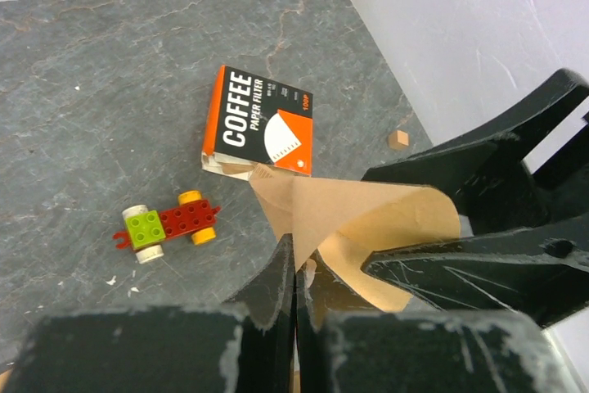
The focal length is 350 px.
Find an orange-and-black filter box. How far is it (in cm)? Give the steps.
Location: (260, 110)
Edge pixels: (208, 116), (312, 139)
Span in pixels = √((312 - 208)² + (139 - 116)²) = 107 px
True span ≈ 14.0 cm
Distance from the camera = focal length · true span / span in pixels = 350 · 14.0 / 107 = 45.8 cm
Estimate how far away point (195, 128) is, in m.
0.475
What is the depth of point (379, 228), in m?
0.162
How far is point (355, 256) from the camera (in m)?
0.174
